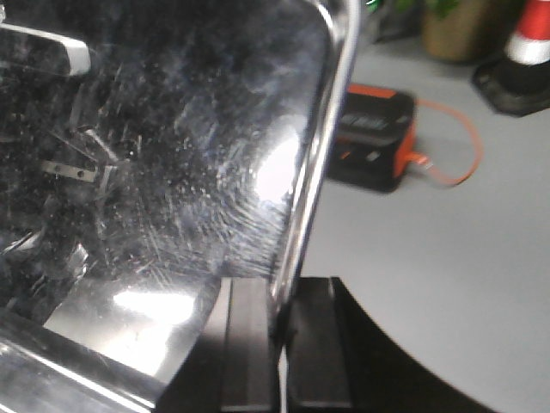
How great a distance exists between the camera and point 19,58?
199 millimetres

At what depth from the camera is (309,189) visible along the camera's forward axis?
0.13 metres

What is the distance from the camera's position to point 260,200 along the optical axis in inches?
5.61

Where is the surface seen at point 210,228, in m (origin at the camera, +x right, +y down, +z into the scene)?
(-0.023, 0.013, 0.156)

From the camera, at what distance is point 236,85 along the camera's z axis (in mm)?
151

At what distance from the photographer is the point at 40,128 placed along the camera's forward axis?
0.636ft

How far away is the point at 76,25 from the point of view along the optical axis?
18.2cm

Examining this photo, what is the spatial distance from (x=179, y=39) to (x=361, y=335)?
0.13 meters

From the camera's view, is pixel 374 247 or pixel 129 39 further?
pixel 374 247

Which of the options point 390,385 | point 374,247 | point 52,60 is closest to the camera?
point 390,385

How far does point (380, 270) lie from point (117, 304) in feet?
3.30

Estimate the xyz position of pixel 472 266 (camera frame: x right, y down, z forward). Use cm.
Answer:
(49.0, 18.3, 106.2)

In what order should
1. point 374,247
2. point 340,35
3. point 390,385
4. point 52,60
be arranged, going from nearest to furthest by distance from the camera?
point 390,385 → point 340,35 → point 52,60 → point 374,247

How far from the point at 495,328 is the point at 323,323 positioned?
1065 millimetres

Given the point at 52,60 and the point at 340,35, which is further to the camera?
the point at 52,60

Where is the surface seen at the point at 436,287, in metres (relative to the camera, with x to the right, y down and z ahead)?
(0.399, 0.235, 1.051)

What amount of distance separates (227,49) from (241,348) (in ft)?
0.35

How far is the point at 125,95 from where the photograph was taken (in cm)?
17.4

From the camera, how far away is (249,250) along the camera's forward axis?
0.14m

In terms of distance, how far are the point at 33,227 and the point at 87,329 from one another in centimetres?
6.2

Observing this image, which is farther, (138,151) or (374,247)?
(374,247)

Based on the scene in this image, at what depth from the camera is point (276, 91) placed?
14.3 centimetres

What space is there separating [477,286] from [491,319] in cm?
8.1
